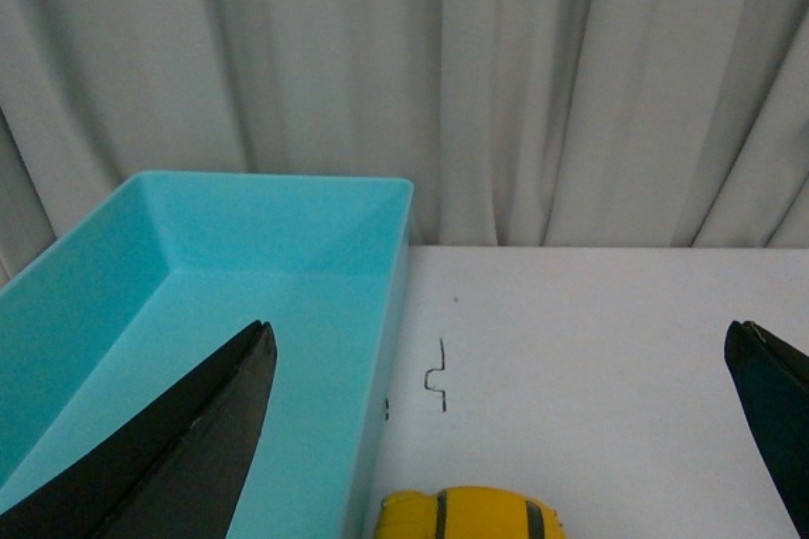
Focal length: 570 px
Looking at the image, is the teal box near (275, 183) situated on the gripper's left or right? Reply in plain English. Left, judging by the image.
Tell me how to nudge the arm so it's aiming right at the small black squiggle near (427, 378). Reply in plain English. 2.0 centimetres to the left and 25.9 centimetres down.
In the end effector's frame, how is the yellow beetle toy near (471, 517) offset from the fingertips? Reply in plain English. The gripper should go 0.7 centimetres to the right, 22.6 centimetres down and 10.1 centimetres forward.
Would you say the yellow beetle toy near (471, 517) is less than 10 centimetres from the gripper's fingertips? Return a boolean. false
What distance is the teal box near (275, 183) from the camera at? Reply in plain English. Looks like 48.2 centimetres.
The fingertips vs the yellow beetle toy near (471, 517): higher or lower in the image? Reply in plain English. The fingertips are higher in the image.
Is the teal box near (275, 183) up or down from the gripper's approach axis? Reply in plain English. To aim directly at the teal box near (275, 183), the end effector must shift, in its own frame, down.
